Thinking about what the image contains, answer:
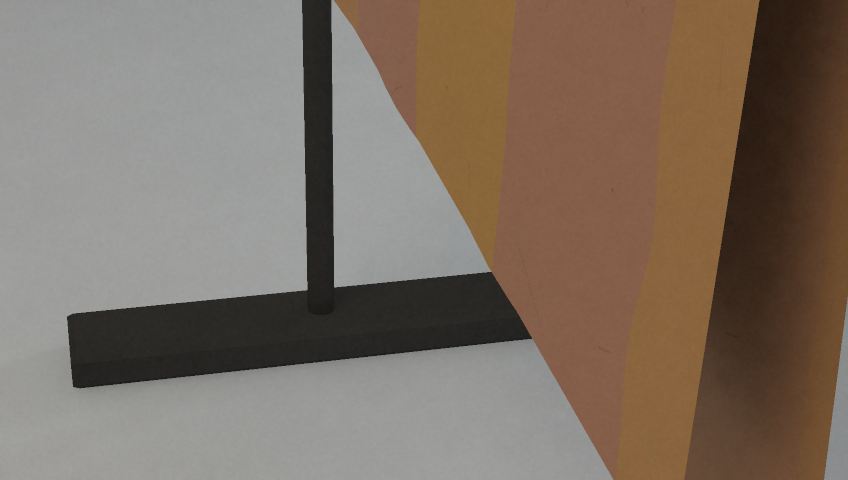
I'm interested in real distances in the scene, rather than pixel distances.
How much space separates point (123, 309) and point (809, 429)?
349 mm

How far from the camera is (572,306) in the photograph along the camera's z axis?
0.22m

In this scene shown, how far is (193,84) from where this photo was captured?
2.350ft

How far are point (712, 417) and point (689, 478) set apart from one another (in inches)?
0.63

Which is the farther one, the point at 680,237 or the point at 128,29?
the point at 128,29

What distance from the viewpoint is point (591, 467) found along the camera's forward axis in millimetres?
458

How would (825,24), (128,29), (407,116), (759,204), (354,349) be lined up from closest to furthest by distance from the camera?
(825,24) → (759,204) → (407,116) → (354,349) → (128,29)

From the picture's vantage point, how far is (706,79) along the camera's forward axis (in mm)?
172

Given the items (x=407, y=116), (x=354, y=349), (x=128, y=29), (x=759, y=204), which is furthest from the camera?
(x=128, y=29)

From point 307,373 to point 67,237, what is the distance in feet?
0.43

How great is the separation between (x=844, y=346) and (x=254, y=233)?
214 mm

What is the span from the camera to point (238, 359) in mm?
497

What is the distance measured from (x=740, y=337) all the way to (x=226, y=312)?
0.32m

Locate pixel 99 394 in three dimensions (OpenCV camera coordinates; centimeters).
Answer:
(-10.0, 4.7, 48.8)

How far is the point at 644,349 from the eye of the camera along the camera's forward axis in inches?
7.67

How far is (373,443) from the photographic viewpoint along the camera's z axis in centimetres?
46.7

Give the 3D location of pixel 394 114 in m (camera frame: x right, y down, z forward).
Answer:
(-0.013, -0.054, 0.689)

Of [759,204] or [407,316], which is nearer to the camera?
[759,204]

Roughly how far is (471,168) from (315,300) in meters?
0.24

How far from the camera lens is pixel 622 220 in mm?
200

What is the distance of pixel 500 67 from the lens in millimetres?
248

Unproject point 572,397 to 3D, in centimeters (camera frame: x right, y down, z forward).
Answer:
(2.1, 2.2, 22.3)
